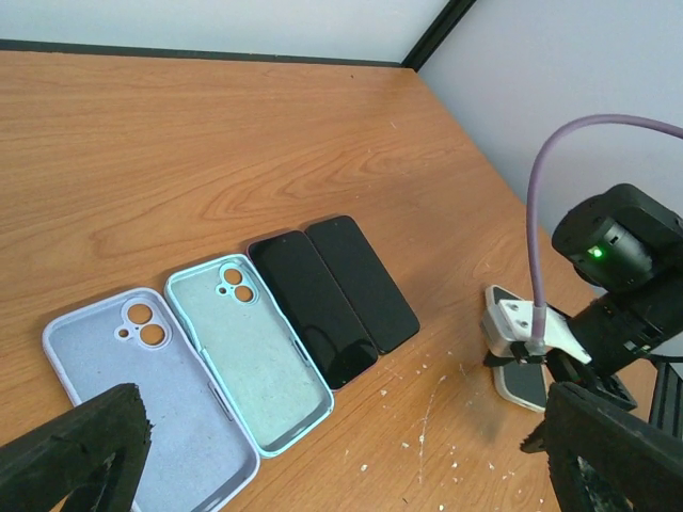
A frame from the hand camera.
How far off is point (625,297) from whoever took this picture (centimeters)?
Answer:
33.8 centimeters.
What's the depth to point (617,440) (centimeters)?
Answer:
6.9 centimeters.
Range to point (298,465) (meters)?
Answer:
0.298 meters.
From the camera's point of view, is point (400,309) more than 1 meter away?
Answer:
No.
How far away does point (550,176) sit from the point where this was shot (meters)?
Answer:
0.761 meters.
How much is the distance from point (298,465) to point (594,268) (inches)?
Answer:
10.6 inches.
